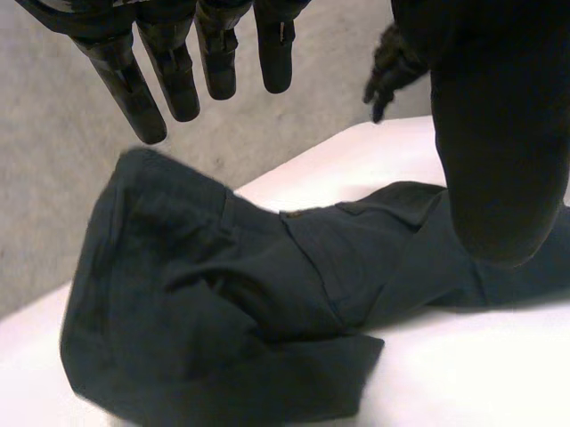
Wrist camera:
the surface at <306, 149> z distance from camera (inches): 36
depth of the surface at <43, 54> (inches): 23
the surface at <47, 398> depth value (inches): 14
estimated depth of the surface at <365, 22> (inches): 38
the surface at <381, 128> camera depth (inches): 33
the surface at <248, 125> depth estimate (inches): 32
